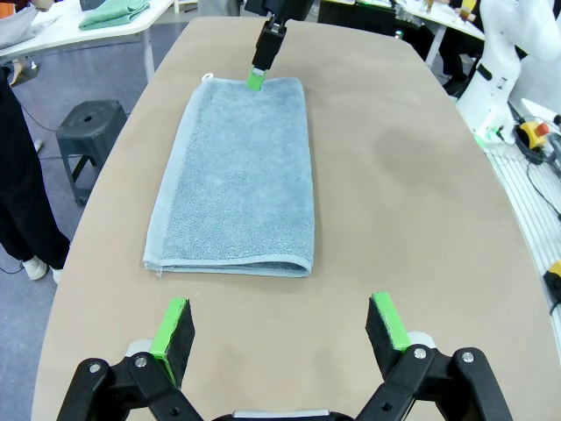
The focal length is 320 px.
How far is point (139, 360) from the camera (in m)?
0.09
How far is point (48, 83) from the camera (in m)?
2.06
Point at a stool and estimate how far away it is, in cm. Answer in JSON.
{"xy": [88, 132], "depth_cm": 108.0}
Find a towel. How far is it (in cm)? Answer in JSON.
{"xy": [232, 212], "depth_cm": 34.6}
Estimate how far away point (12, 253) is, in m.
0.94
